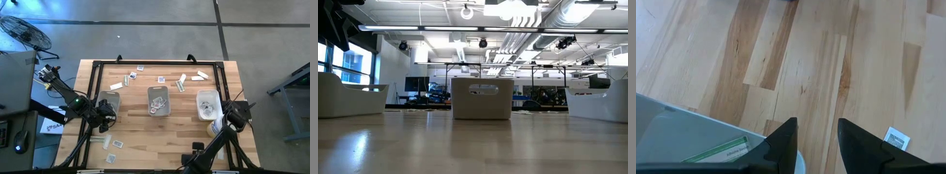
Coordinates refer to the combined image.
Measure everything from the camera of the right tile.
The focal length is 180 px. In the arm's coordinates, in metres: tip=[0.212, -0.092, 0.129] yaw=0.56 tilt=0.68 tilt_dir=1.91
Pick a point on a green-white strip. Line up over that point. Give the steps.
Green-white strip: pixel (718, 153)
Going straight down, the gripper lands at: (795, 141)
Gap right in the image: about -0.094 m
Gap up in the image: about -0.016 m
Image right, in the arm's axes = (cos(yaw), sin(yaw)) = (cos(0.56), sin(0.56)) = (0.847, 0.531)
Image up, in the arm's axes = (-sin(yaw), cos(yaw)) = (-0.531, 0.847)
Move = gap right * image right + gap up * image up = -0.094 * (0.847, 0.531) + (-0.016) * (-0.531, 0.847) = (-0.071, -0.063) m
Goal = tip + move = (0.212, -0.092) + (-0.071, -0.063) = (0.141, -0.155) m
Length of the move = sqrt((-0.071)^2 + (-0.063)^2) = 0.095 m
Lined up already (within 0.02 m)? 0.095 >= 0.02, so no
